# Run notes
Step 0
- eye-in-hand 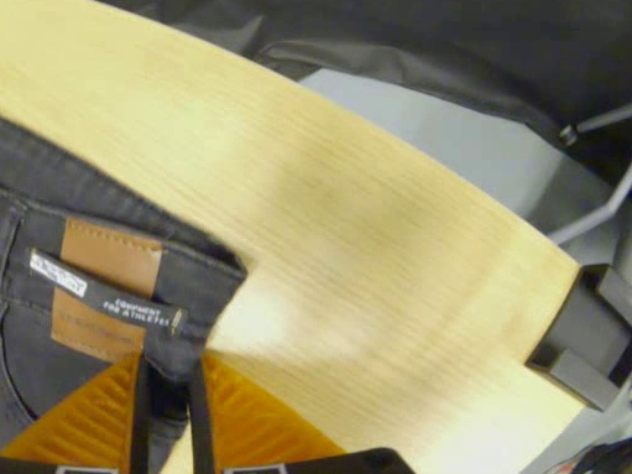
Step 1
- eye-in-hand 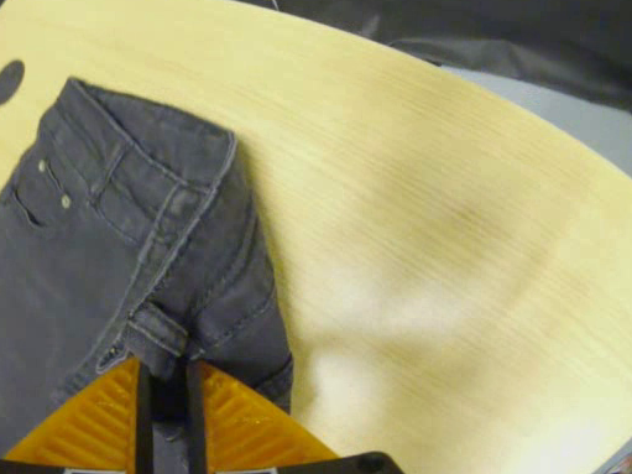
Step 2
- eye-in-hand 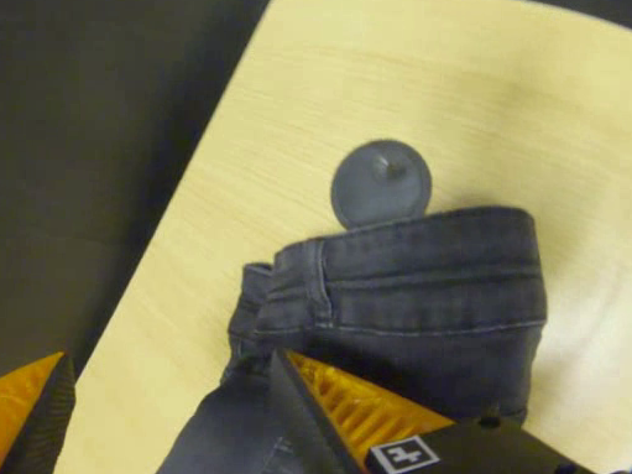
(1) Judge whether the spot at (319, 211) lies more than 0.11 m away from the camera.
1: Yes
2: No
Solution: 1
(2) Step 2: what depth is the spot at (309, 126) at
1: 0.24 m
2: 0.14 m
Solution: 1
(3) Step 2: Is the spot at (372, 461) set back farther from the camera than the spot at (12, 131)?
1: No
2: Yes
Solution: 1
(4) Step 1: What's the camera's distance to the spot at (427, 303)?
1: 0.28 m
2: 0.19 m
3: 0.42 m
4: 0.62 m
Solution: 2
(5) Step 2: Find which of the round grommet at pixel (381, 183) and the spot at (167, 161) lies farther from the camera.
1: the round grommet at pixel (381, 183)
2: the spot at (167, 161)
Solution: 2
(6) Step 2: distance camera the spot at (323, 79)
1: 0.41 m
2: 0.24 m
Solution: 2
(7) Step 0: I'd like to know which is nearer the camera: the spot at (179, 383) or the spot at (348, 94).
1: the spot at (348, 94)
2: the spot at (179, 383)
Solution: 2
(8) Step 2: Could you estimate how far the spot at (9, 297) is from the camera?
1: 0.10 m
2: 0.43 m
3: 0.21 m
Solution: 3
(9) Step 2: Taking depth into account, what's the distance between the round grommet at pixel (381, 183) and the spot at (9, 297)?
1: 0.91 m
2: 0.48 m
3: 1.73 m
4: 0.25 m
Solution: 4
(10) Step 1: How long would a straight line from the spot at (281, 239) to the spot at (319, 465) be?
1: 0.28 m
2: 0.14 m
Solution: 2
